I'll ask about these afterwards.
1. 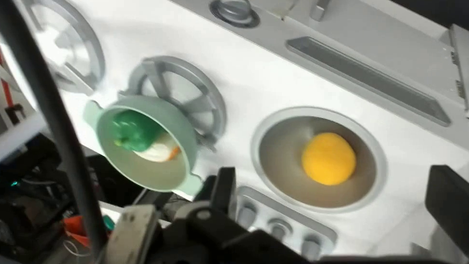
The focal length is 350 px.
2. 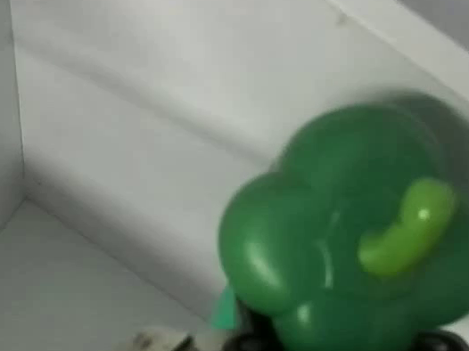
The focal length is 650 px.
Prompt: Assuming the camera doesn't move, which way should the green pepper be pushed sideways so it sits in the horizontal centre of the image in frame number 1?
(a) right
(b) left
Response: (a)

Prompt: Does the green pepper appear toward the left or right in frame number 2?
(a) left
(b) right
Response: (b)

